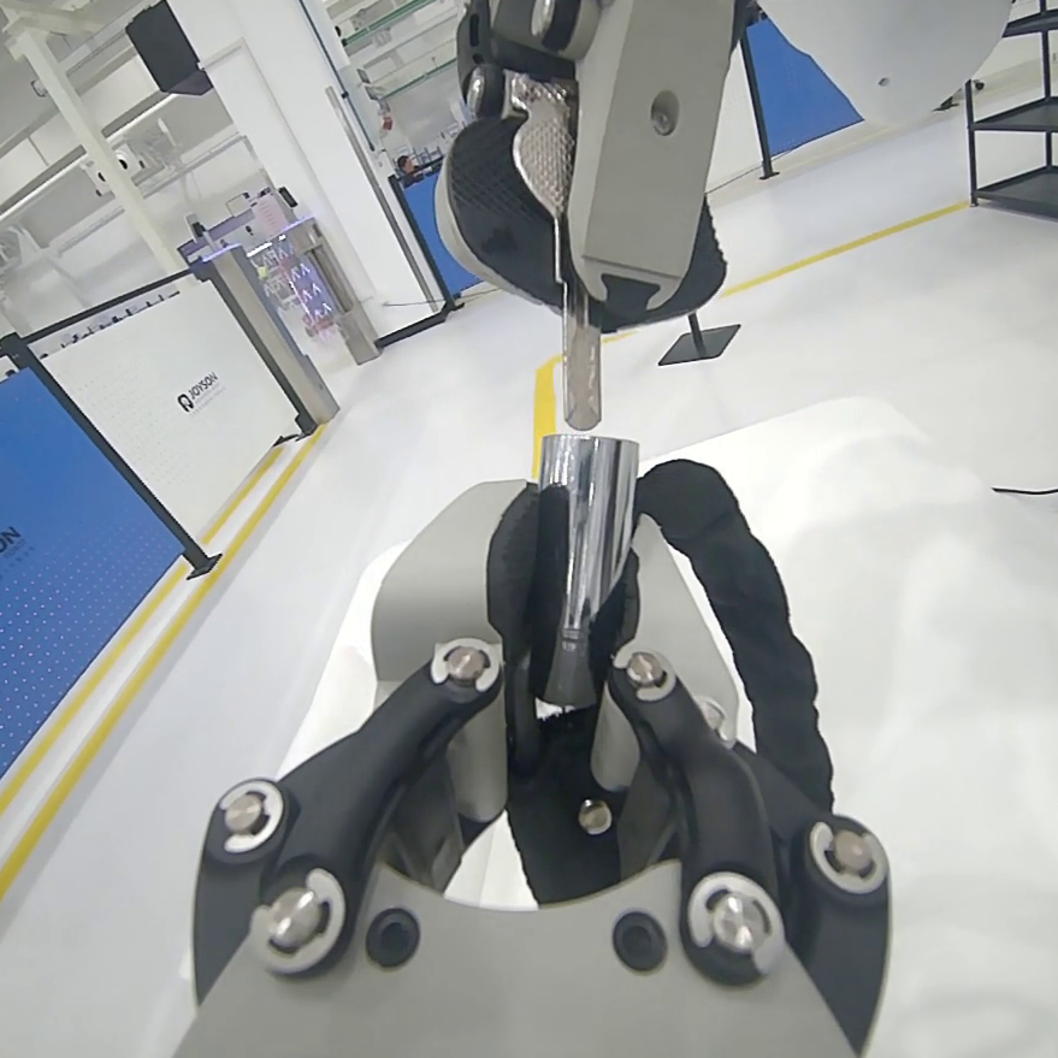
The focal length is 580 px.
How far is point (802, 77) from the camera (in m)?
4.094
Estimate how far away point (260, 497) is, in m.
3.186
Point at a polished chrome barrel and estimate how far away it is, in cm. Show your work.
Pixel: (587, 477)
Opposite edges: (571, 707), (591, 436)
Size in pixels = √((591 - 571)² + (707 - 436)²) = 272 px
Real size ≈ 4.9 cm
Depth = focal length × real size / size in pixels = 580 × 4.9 / 272 = 10.4 cm
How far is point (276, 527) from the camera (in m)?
2.752
